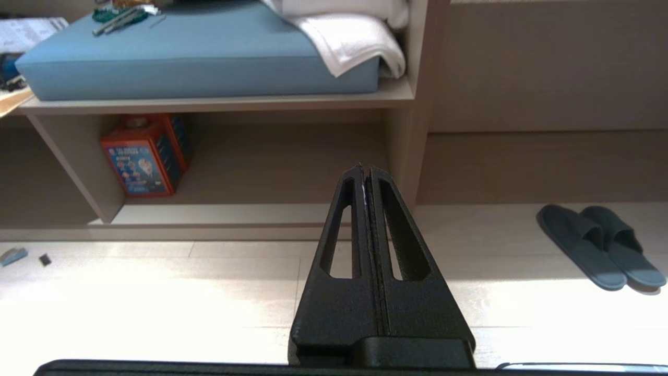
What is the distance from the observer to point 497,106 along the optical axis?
1229 mm

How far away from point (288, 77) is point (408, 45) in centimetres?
26.1

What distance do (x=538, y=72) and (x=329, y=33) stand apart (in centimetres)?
86.6

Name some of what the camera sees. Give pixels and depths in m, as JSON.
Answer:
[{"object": "slippers", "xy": [600, 245], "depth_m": 0.881}]

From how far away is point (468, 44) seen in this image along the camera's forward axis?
3.585 ft

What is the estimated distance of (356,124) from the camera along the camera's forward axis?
124.3 cm

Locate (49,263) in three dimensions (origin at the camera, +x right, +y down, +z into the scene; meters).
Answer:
(-0.782, 0.199, 0.913)

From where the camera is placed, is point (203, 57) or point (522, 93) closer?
point (203, 57)

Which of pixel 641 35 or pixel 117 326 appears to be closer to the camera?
pixel 117 326

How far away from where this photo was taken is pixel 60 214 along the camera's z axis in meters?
0.949

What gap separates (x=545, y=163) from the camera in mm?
1163

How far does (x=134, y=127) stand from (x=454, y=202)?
0.947m

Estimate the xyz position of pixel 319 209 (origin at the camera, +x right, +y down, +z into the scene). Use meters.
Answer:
(-0.048, 0.050, 0.937)

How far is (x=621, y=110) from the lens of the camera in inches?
48.38

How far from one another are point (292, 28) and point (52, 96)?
0.512 meters

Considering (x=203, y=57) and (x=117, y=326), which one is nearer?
(x=203, y=57)

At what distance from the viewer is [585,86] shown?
1.173 m

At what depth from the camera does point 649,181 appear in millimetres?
1080
